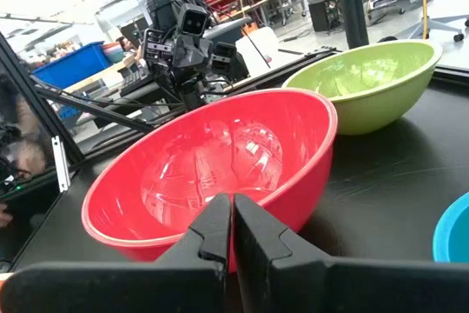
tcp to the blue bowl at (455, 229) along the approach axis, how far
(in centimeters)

5.1 cm

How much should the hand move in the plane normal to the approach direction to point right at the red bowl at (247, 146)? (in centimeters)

right 5.1 cm; down 5.9 cm

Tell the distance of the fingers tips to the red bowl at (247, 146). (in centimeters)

26.3 cm

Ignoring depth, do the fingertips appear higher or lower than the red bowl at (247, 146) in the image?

lower

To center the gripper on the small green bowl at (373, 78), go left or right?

right

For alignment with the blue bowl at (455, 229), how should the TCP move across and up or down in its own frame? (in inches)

right 5.8 in; down 1.9 in

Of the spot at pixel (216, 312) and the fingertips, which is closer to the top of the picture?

the fingertips

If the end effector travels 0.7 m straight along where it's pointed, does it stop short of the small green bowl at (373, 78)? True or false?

false

